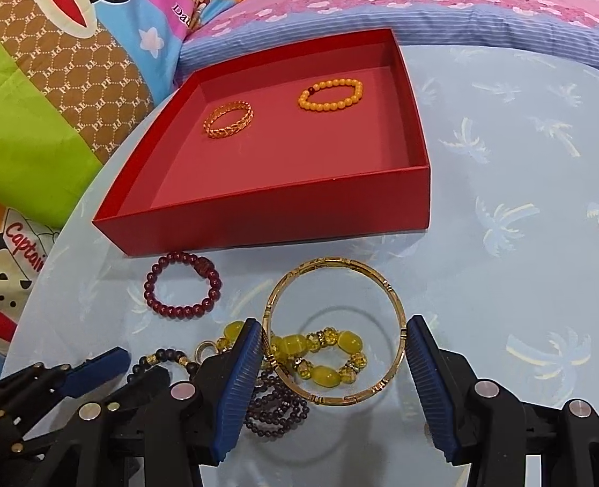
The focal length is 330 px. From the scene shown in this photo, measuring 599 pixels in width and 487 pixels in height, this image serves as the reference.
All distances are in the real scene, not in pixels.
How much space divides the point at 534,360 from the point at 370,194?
0.405ft

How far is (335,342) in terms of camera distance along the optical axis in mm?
169

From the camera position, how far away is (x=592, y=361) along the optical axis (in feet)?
0.372

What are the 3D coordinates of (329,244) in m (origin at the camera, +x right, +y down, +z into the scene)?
(0.019, 0.001, 0.207)

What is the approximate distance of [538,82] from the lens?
24.8 cm

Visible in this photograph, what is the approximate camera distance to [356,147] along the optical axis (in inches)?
9.96

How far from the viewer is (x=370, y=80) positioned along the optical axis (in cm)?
31.4

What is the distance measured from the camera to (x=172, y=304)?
219 mm

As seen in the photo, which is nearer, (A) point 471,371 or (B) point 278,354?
(A) point 471,371

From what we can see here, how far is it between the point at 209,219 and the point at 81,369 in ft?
0.429

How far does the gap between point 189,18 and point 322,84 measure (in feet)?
1.372

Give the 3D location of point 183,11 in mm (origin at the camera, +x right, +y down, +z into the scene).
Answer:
(-244, -455, 513)

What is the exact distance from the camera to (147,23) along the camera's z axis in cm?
42.9

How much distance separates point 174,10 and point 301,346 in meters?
0.641

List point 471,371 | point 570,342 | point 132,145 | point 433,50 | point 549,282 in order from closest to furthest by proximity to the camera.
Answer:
1. point 471,371
2. point 570,342
3. point 549,282
4. point 433,50
5. point 132,145

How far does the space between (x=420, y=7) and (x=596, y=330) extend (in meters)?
0.443

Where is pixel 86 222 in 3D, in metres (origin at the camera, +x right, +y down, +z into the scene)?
(-0.244, -0.023, 0.322)

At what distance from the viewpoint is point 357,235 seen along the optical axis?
0.668 ft

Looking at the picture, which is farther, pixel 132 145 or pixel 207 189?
pixel 132 145

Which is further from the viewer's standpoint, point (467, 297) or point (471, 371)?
point (467, 297)

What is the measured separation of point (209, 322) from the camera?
202mm

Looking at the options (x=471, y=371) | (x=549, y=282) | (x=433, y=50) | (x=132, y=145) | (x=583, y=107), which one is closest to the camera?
(x=471, y=371)

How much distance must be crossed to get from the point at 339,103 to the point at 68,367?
0.307 metres
